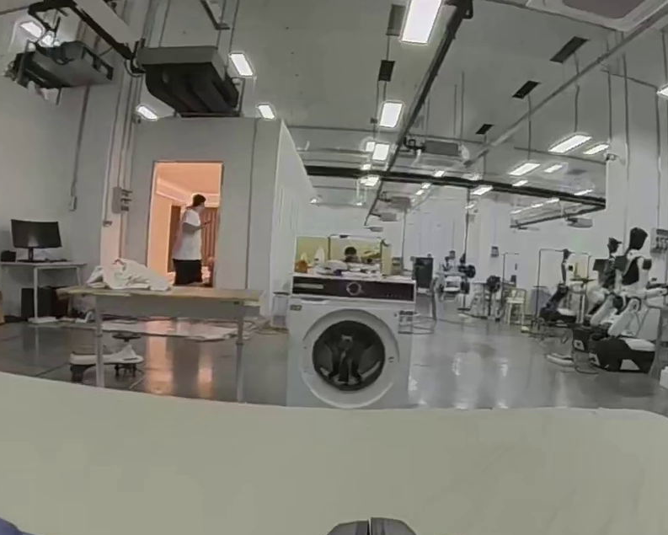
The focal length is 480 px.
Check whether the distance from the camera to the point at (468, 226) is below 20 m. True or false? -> True.
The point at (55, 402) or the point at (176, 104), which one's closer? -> point at (55, 402)
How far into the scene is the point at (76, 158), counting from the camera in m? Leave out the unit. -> 6.33
